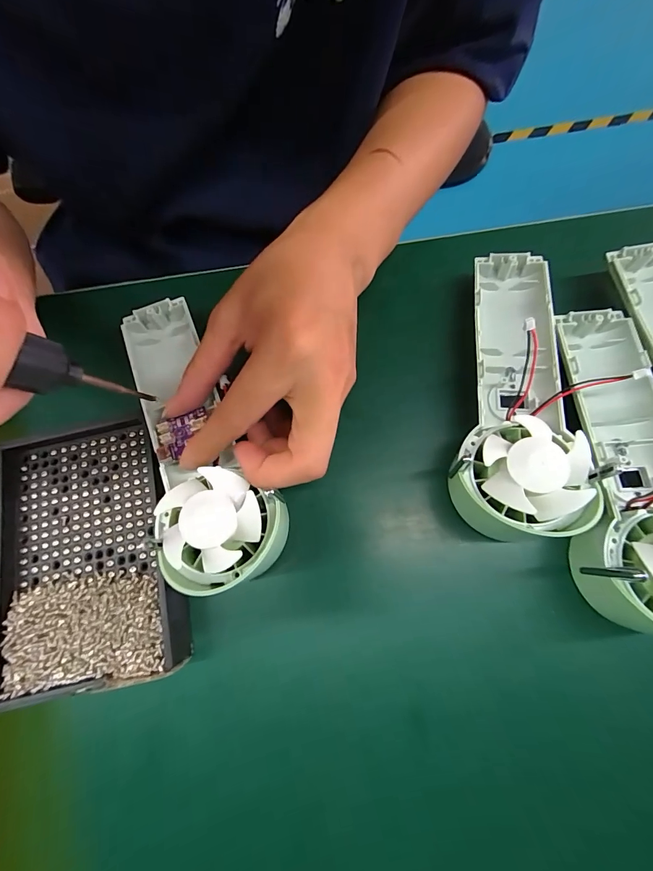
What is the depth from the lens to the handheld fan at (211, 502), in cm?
20.3
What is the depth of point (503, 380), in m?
0.177
